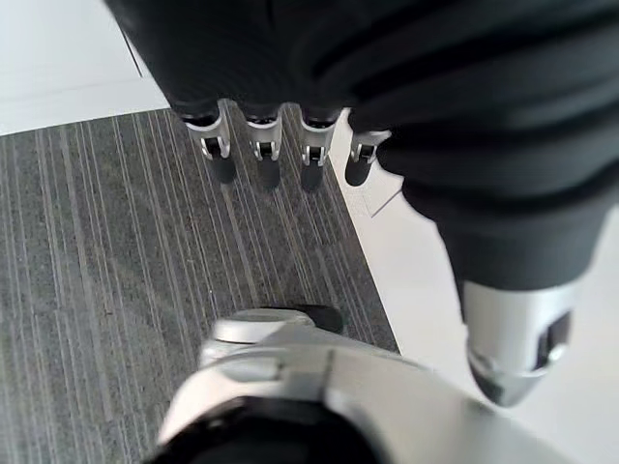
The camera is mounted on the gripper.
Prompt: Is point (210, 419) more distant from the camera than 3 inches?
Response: yes

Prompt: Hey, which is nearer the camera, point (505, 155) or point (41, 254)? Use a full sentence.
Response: Weighing point (505, 155) against point (41, 254) for camera distance, the nearer is point (505, 155).

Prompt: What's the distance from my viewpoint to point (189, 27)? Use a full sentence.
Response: Measured from the camera, point (189, 27) is 2.5 inches away.

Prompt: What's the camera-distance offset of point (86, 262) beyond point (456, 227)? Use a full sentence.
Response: The depth gap between point (456, 227) and the farther point (86, 262) is 20.9 inches.

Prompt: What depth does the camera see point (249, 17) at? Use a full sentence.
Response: Measured from the camera, point (249, 17) is 2.4 inches away.

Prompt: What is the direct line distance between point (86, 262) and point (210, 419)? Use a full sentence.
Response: Measured point to point, point (86, 262) and point (210, 419) are 25.6 inches apart.

